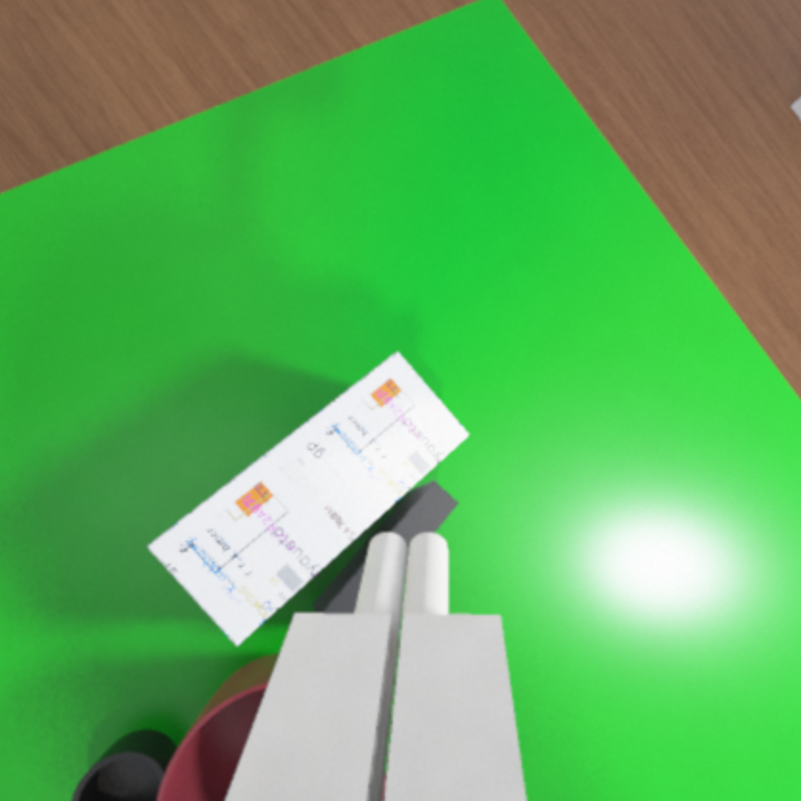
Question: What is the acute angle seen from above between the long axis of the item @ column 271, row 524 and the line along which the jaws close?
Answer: ~43°

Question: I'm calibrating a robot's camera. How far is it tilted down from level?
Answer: ~70°

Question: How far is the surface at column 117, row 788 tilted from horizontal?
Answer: ~0°

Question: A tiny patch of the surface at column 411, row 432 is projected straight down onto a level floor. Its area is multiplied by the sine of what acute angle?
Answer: ~90°

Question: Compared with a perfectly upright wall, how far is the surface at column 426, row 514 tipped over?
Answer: ~90°

